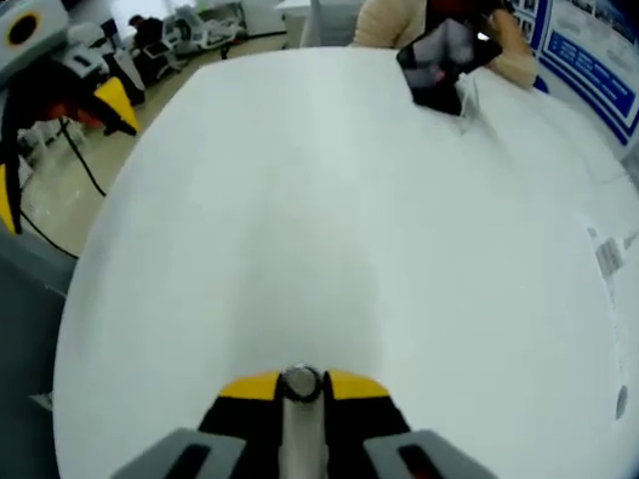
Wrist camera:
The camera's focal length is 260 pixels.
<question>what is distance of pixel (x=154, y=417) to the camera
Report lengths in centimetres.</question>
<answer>10.9</answer>
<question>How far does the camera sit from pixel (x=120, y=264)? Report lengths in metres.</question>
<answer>0.172</answer>
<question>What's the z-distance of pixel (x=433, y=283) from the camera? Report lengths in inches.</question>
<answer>6.2</answer>
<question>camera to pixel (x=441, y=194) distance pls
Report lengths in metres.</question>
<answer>0.198</answer>
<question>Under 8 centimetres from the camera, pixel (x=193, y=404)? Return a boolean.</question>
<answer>False</answer>
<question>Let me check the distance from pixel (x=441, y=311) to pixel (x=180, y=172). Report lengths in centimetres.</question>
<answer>26.2</answer>
